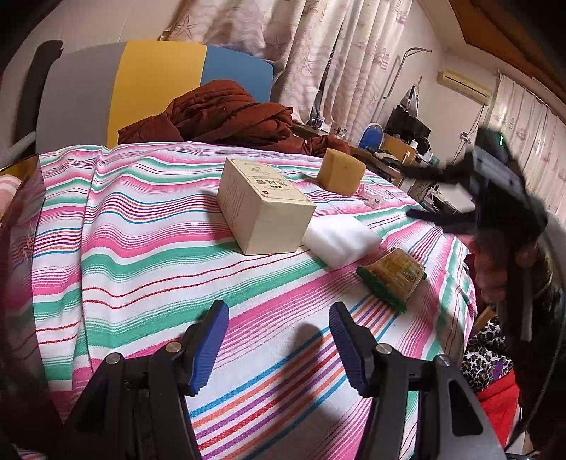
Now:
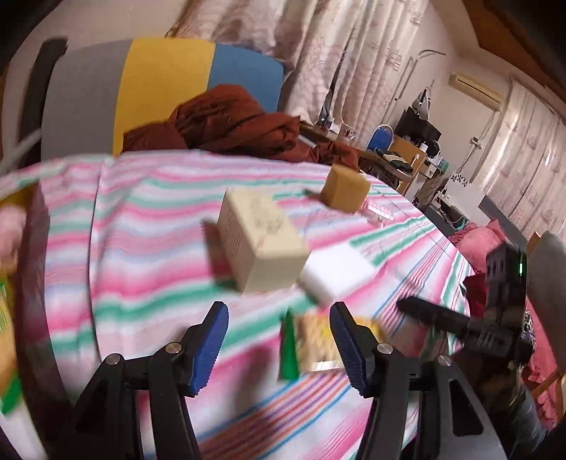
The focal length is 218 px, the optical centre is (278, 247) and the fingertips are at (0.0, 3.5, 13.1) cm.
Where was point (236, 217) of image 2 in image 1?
[238, 178]
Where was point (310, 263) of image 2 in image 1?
[313, 226]
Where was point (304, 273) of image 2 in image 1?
[308, 236]
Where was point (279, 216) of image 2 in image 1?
[281, 178]
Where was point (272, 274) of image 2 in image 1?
[276, 234]
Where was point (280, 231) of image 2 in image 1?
[283, 188]
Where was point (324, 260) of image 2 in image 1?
[327, 225]
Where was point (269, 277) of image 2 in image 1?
[273, 237]
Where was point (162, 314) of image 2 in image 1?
[159, 272]
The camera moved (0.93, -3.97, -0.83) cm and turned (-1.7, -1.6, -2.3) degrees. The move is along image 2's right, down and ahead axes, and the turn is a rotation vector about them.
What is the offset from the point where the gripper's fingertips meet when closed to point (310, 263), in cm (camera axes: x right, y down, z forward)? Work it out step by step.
Same point in image 1: (313, 226)
Lens distortion: small
With the camera's turn undone = (313, 226) rotated by (1.7, 1.6, 2.3) degrees = (320, 221)
Parallax in y = 221 - 263 = -42 px
Pixels from centre = 221 - 247 = -26 px
Depth = (focal length * move down - pixels from centre * move ahead) / parallax = (218 * (-3.97) - (-26) * (-0.83)) / (-42) = (-865.46 - 21.58) / (-42) = -887.04 / (-42) = 21.1 cm
Right of the camera = (x - centre x) * depth / focal length = (310 - 278) * 21.1 / 218 = 3.1 cm
Down from the camera = (y - centre y) * depth / focal length = (263 - 247) * 21.1 / 218 = 1.5 cm
From the fingertips = (right, down, depth) - fingertips = (3.1, 1.5, 21.1) - (0.0, 3.5, 13.1) = (3.1, -2.0, 8.0) cm
Is that point where the fingertips would close? no
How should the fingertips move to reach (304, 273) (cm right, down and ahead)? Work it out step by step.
Same point in image 1: (308, 236)
Lens distortion: small
With the camera's turn undone = (308, 236) rotated by (1.7, 1.6, 2.3) degrees = (315, 231)
Parallax in y = 231 - 273 = -42 px
Pixels from centre = 231 - 247 = -16 px
Depth = (focal length * move down - pixels from centre * move ahead) / parallax = (218 * (-3.97) - (-16) * (-0.83)) / (-42) = (-865.46 - 13.28) / (-42) = -878.74 / (-42) = 20.9 cm
Right of the camera = (x - centre x) * depth / focal length = (304 - 278) * 20.9 / 218 = 2.5 cm
Down from the camera = (y - centre y) * depth / focal length = (273 - 247) * 20.9 / 218 = 2.5 cm
From the fingertips = (right, down, depth) - fingertips = (2.5, 2.5, 20.9) - (0.0, 3.5, 13.1) = (2.5, -1.0, 7.8) cm
Is that point where the fingertips would close? no
